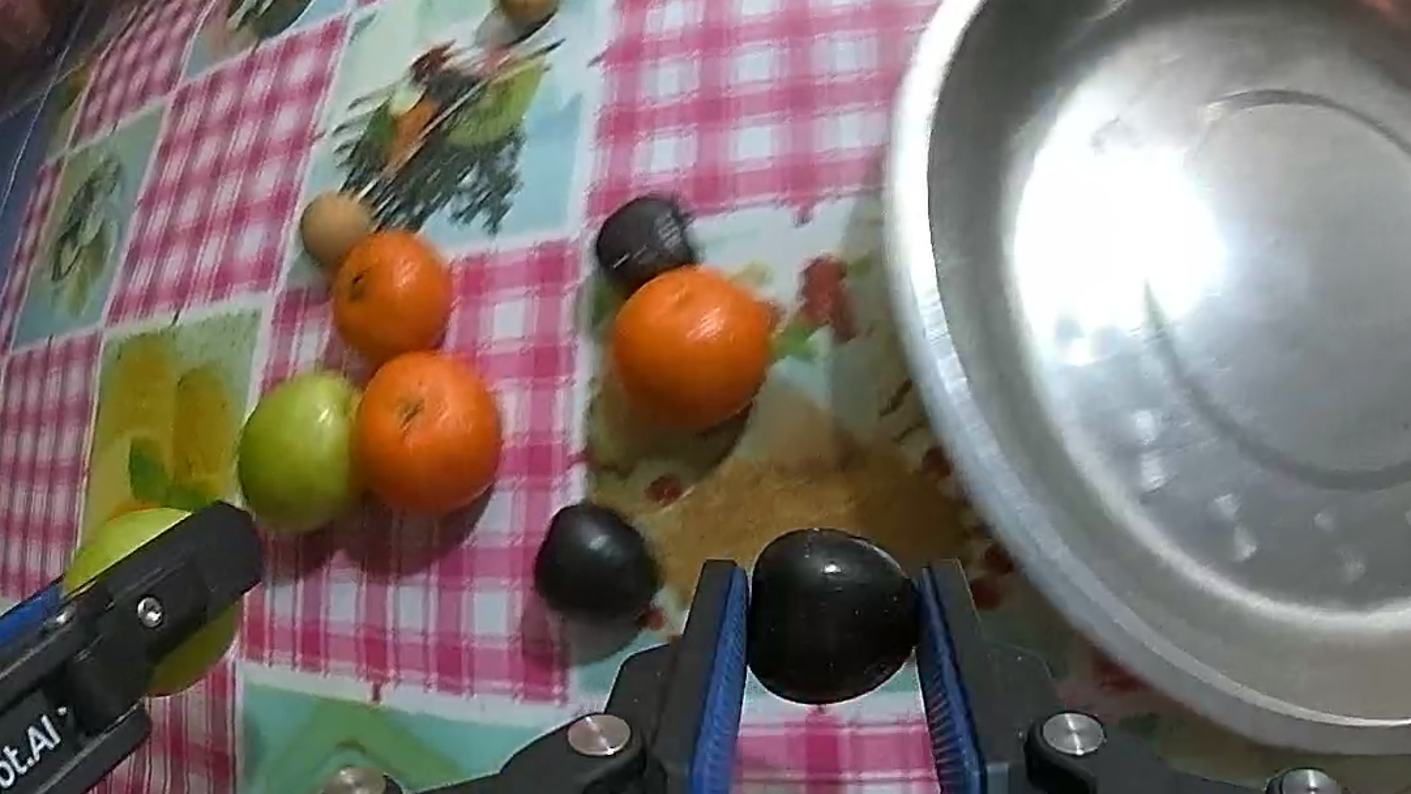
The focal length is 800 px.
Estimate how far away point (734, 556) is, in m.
0.181
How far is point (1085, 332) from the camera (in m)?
0.183
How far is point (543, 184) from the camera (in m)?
0.219
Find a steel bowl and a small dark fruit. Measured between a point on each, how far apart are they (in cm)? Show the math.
Steel bowl: pixel (1286, 298), depth ≈ 17.9 cm
Small dark fruit: pixel (598, 568), depth ≈ 16.4 cm
Difference across the image ≈ 17.7 cm
Depth difference = 17.9 − 16.4 = 1.5 cm
Distance = √(difference across the image² + depth difference²) = √(17.7² + 1.5²) = 17.8 cm
